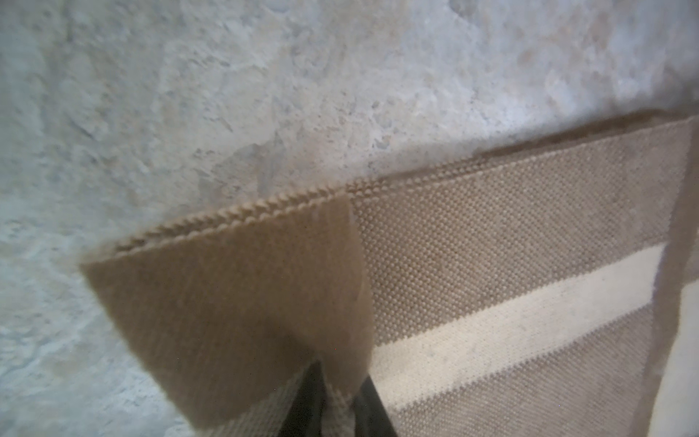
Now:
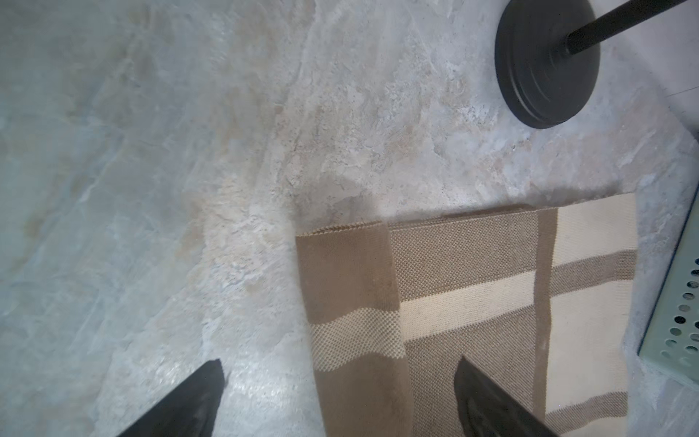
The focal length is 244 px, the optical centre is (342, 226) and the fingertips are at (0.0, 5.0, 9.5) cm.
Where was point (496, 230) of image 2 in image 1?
[598, 173]
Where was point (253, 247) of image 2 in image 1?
[38, 290]
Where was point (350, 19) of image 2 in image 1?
out of view
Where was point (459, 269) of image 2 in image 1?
[514, 262]
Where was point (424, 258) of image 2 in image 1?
[440, 253]
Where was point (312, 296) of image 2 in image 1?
[171, 386]
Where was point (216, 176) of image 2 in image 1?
out of view
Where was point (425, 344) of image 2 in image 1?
[446, 404]
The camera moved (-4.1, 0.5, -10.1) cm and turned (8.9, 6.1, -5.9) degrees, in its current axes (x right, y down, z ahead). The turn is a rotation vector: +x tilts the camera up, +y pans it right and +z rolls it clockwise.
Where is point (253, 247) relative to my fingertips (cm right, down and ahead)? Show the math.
Match in image 1: (38, 290)
Lens distortion: small
Without the rotation = (38, 290) rotated by (-8.9, -6.1, 5.9) degrees = (-66, 306)
Disparity in x = -66 − 253 = -319 px
Pixels from centre = -66 − 342 = -408 px
Depth = (focal length × move right − pixels from centre × move ahead) ÷ disparity = (244 × (-4.1) − (-408) × (-10.1)) ÷ (-319) = (-1000.4 − 4120.8) ÷ (-319) = -5121.2 ÷ (-319) = 16.1 cm
Right of the camera = (x − centre x) × depth ÷ focal length = (253 − 342) × 16.1 ÷ 244 = -5.9 cm
Down from the camera = (y − centre y) × depth ÷ focal length = (247 − 226) × 16.1 ÷ 244 = 1.4 cm
Offset = (right, down, depth) − fingertips = (-5.9, 1.4, 16.1) − (0.0, 5.0, 9.5) = (-5.9, -3.6, 6.6) cm
If I closed now, would that point be between the fingertips? no
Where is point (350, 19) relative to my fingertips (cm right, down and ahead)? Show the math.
Match in image 1: out of view, so can't triangulate
Depth by eye ≈ 16.8 cm
Right of the camera ≈ 0.5 cm
Down from the camera ≈ -13.3 cm
Offset = (right, down, depth) − fingertips = (0.5, -13.3, 16.8) − (0.0, 5.0, 9.5) = (0.5, -18.3, 7.3) cm
If I closed now, would that point be between the fingertips? no
